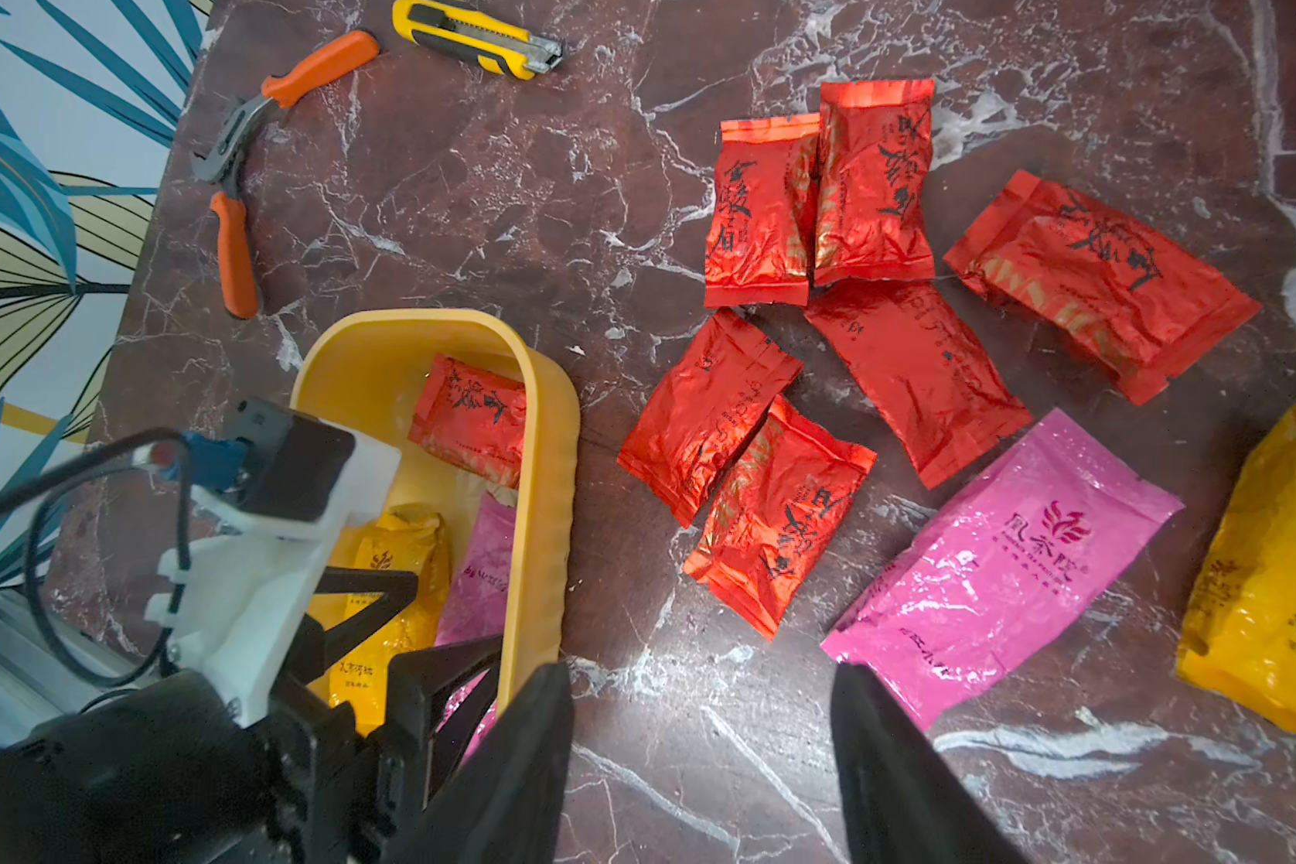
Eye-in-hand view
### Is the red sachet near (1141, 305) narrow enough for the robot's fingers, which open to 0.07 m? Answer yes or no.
Yes.

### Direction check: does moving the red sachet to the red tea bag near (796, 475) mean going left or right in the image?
Left.

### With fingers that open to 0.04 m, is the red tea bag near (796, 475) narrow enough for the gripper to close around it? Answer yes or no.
No.

